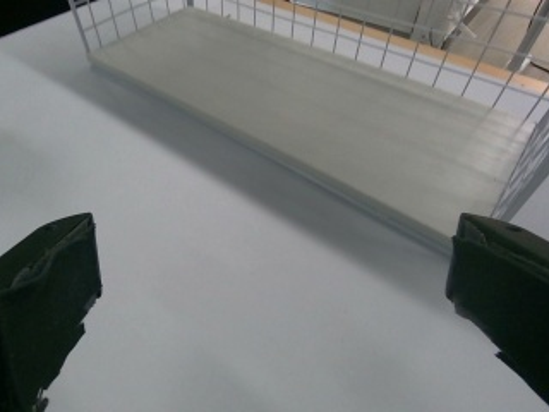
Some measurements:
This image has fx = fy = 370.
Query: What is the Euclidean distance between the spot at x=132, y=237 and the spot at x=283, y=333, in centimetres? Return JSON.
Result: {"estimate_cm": 11.8}
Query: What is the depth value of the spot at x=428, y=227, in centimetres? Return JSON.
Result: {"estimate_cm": 24.1}
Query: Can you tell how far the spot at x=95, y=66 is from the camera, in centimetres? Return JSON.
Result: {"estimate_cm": 38.1}
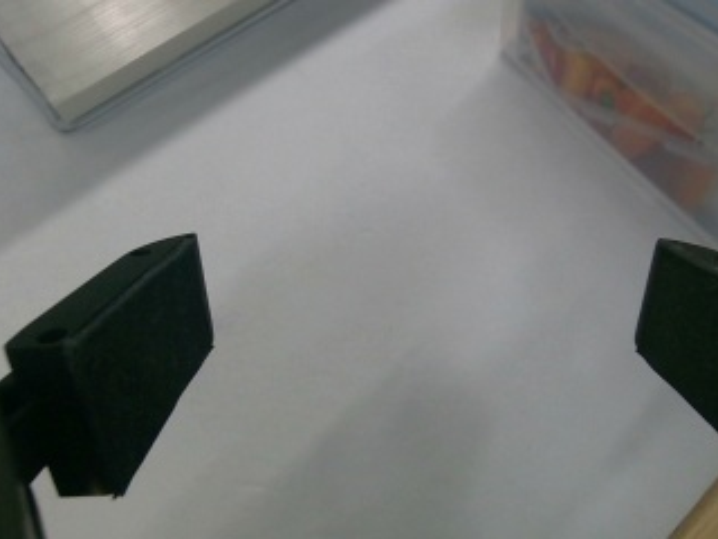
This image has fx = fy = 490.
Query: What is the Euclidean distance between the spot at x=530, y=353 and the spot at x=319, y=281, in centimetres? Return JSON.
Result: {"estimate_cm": 7.1}
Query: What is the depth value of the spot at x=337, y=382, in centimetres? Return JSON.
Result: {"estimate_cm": 14.6}
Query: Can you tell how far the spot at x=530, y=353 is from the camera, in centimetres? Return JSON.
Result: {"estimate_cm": 14.0}
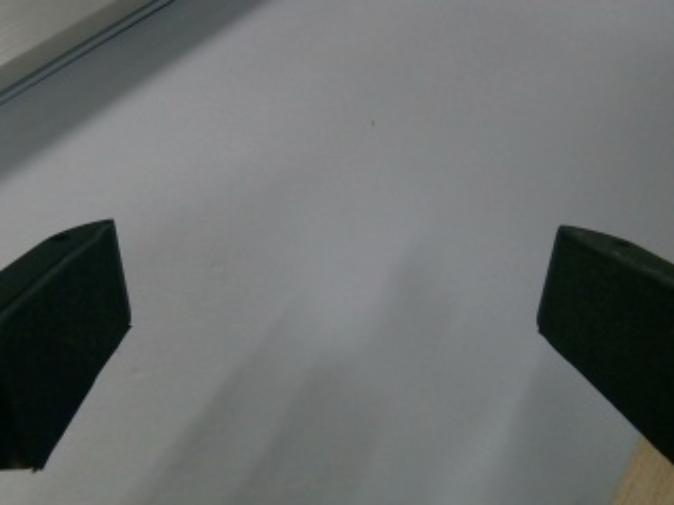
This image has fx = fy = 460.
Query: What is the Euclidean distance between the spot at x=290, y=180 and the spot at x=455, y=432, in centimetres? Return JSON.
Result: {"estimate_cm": 10.5}
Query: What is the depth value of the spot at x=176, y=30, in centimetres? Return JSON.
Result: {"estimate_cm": 22.7}
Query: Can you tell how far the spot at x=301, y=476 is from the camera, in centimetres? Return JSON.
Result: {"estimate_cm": 12.3}
